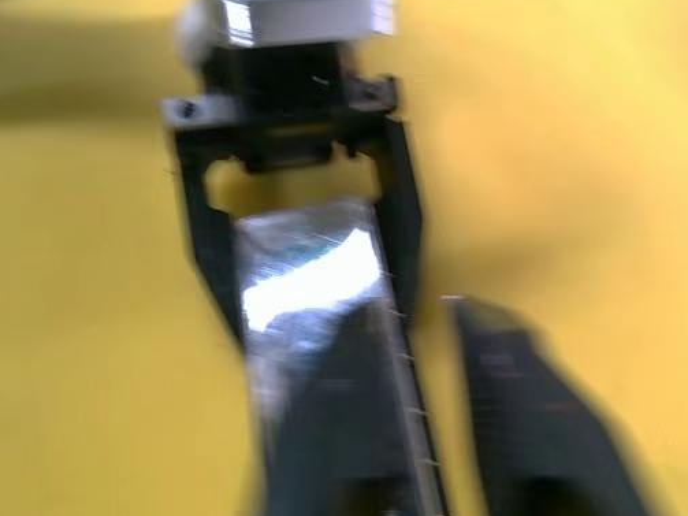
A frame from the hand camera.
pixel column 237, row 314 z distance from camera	15.3 cm
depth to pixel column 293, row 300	14.5 cm
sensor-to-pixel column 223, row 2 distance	10.6 cm
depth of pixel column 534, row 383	7.1 cm
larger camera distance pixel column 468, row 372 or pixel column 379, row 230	pixel column 379, row 230
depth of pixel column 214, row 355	16.9 cm
